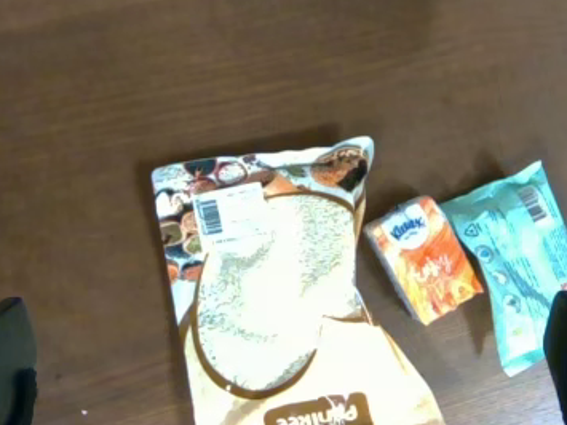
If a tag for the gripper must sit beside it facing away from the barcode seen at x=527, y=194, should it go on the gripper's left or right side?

left

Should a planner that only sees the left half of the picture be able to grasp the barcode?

no

